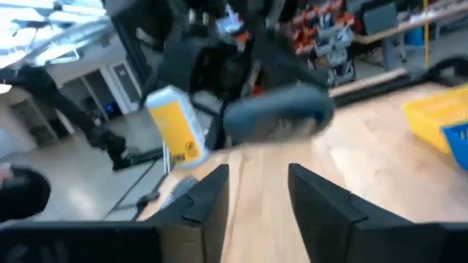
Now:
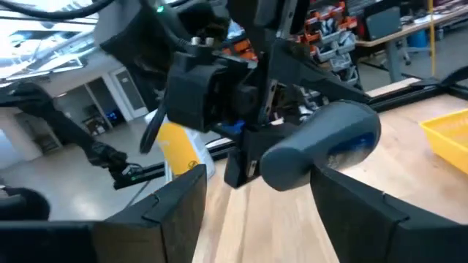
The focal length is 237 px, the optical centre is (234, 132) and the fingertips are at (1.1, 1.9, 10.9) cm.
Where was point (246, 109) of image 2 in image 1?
[230, 84]
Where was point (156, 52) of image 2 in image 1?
[156, 25]
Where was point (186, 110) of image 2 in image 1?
[177, 73]
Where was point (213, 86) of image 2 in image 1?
[203, 58]
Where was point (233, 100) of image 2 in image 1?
[220, 75]
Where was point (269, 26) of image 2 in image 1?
[259, 13]
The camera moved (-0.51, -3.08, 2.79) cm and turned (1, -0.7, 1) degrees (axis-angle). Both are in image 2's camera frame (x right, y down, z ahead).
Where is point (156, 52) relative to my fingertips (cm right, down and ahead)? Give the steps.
Same point in image 1: (156, 25)
Lens distortion: small, but there's too little parallax to triangulate reliably
Depth ≈ 20.5 cm
Right of the camera = (x − centre x) × depth ÷ focal length = (156 − 234) × 20.5 ÷ 237 = -6.7 cm
Down from the camera = (y − centre y) × depth ÷ focal length = (52 − 132) × 20.5 ÷ 237 = -6.9 cm
From the fingertips = (right, down, depth) − fingertips = (-6.7, -6.9, 20.5) − (1.1, 1.9, 10.9) = (-7.8, -8.8, 9.6) cm
Between the fingers? no
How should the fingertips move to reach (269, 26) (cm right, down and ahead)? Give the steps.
Same point in image 1: (259, 13)
Lens distortion: small
Without the rotation = (259, 13) rotated by (-1, 0.7, -1) degrees = (260, 18)
Parallax in x = 260 − 269 = -9 px, too small to triangulate
Depth ≈ 18.1 cm
Right of the camera = (x − centre x) × depth ÷ focal length = (269 − 234) × 18.1 ÷ 237 = 2.7 cm
Down from the camera = (y − centre y) × depth ÷ focal length = (26 − 132) × 18.1 ÷ 237 = -8.1 cm
From the fingertips = (right, down, depth) − fingertips = (2.7, -8.1, 18.1) − (1.1, 1.9, 10.9) = (1.6, -10.0, 7.2) cm
Between the fingers? no
